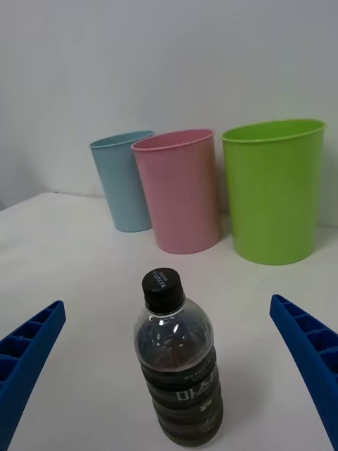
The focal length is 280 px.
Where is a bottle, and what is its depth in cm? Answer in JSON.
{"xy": [178, 366], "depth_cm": 21.2}
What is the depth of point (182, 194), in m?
0.518
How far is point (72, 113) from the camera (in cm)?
86.2
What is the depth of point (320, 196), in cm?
55.5
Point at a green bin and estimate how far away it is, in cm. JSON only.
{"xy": [276, 189], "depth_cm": 42.7}
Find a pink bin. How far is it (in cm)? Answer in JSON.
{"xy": [184, 189], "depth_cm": 51.4}
